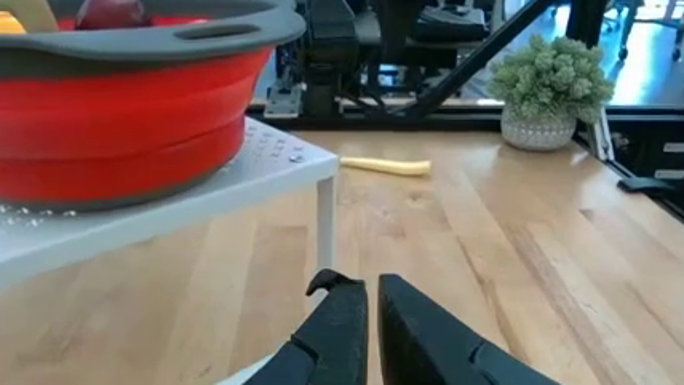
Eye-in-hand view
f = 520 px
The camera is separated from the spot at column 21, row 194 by 207 millimetres.
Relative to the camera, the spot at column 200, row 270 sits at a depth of 424 millimetres.
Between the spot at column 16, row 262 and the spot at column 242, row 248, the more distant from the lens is the spot at column 242, row 248.
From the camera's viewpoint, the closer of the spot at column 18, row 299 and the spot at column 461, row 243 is the spot at column 18, row 299.
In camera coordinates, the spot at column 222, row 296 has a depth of 393 millimetres.
